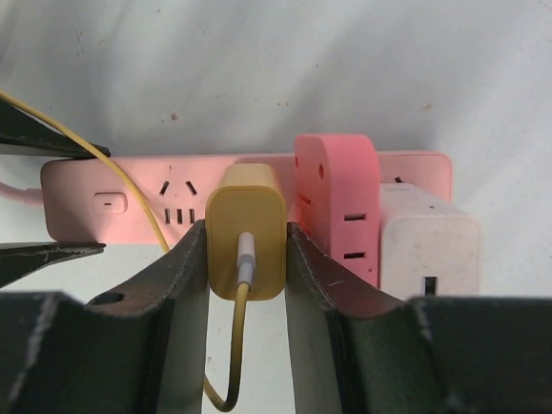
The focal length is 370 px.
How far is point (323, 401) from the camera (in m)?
0.075
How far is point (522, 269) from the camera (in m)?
0.195
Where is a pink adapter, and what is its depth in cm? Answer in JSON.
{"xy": [337, 195], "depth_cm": 12.6}
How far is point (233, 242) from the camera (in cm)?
12.7
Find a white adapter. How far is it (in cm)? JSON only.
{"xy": [428, 242], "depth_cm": 12.9}
